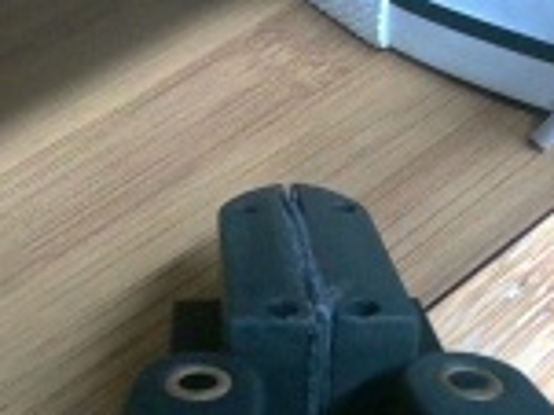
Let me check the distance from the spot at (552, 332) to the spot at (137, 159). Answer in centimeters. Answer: 7 cm.
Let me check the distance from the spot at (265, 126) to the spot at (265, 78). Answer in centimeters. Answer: 1 cm.
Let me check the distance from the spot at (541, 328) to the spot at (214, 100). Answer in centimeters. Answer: 6 cm.
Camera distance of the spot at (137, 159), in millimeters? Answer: 128 mm.
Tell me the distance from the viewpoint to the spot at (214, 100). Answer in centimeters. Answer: 14 cm.
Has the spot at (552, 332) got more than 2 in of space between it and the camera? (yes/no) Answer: Yes.
